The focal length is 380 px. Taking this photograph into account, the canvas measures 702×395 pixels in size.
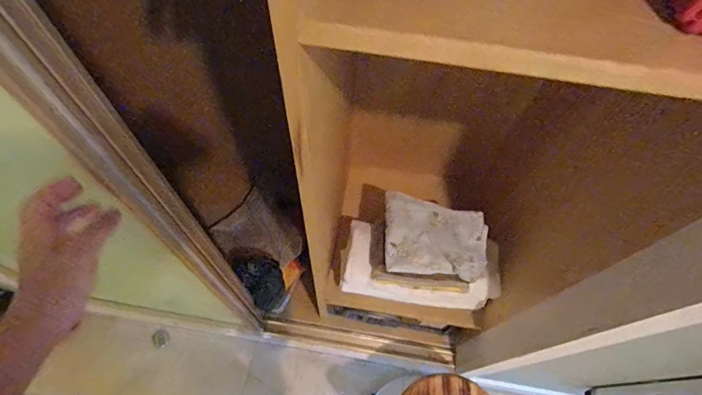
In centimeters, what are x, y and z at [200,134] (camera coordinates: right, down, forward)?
(-33.6, -14.1, 84.5)

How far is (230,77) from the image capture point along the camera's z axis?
0.81m

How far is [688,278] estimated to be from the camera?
41.7cm

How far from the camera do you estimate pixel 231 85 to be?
82.1 cm

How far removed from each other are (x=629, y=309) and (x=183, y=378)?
1246 mm

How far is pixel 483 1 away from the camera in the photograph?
0.43 metres

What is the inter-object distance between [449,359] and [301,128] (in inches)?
31.77

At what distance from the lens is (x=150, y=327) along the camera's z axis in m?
1.24

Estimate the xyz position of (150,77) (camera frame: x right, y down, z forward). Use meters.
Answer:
(-0.372, -0.223, 0.700)

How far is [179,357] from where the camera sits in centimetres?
123.9

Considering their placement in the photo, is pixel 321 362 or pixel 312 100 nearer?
pixel 312 100

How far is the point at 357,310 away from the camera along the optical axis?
3.758 feet

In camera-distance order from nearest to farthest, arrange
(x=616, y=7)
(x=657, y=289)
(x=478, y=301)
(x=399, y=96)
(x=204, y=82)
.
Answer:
1. (x=616, y=7)
2. (x=657, y=289)
3. (x=204, y=82)
4. (x=478, y=301)
5. (x=399, y=96)

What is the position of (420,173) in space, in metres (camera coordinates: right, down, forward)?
(0.207, -0.073, 1.130)

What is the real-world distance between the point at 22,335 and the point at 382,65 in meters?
0.92

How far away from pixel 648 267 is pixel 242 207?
82.7cm

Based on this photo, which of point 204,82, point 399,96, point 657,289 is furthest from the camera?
point 399,96

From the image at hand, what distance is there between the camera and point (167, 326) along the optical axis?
125.0 cm

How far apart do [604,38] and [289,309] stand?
1.09 m

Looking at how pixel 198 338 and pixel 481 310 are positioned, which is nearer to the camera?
pixel 481 310

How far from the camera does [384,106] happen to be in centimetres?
110.1

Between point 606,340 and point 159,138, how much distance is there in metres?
0.88

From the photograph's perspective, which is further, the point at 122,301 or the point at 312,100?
the point at 122,301
